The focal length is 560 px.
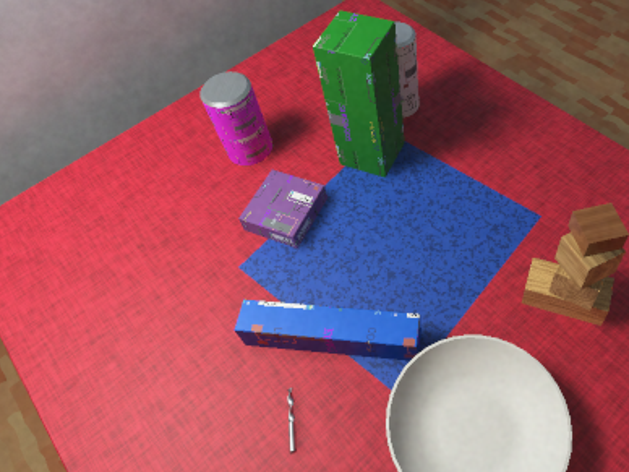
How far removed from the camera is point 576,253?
1.647 feet

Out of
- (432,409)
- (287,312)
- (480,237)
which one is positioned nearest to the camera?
(432,409)

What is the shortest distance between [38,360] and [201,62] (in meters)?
0.558

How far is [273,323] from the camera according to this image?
2.021 feet

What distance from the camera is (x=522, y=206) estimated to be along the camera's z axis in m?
0.685

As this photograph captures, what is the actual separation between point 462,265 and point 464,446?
0.208 m

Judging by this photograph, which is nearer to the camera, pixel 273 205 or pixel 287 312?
pixel 287 312

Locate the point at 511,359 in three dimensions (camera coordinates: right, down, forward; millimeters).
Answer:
(203, 128, 558)

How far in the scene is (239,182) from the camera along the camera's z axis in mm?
795

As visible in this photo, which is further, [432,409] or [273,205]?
[273,205]

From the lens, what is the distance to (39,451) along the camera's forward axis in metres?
1.316

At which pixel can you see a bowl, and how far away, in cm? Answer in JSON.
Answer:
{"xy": [479, 430], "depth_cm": 55.1}

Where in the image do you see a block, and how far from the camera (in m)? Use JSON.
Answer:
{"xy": [597, 229], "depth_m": 0.484}

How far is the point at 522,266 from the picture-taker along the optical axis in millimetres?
641

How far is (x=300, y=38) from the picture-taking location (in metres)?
0.949

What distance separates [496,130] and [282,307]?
15.55 inches

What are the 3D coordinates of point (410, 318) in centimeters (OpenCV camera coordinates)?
(10.3, 8.8, 58.7)

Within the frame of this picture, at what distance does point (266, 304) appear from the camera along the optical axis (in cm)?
63.1

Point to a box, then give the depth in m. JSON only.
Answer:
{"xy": [329, 330], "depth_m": 0.599}

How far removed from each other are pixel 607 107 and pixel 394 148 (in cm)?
112.0
